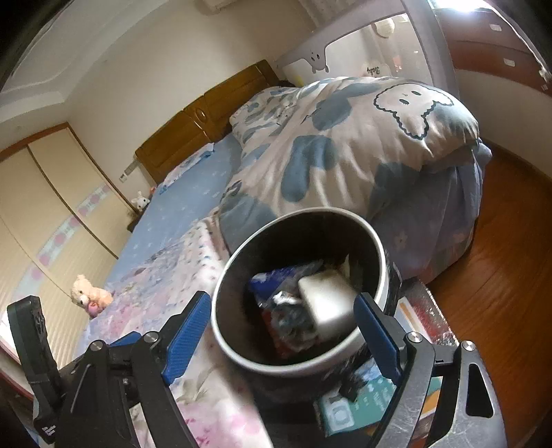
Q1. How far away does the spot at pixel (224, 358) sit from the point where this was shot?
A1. Around 0.20 m.

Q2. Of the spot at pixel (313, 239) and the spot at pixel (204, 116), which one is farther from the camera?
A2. The spot at pixel (204, 116).

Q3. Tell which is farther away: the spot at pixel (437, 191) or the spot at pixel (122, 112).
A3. The spot at pixel (122, 112).

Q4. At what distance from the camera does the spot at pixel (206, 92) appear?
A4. Around 1.72 m.

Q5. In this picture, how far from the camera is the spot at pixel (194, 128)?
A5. Around 1.90 m.

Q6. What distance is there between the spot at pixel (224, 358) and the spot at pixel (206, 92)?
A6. Around 2.32 m.

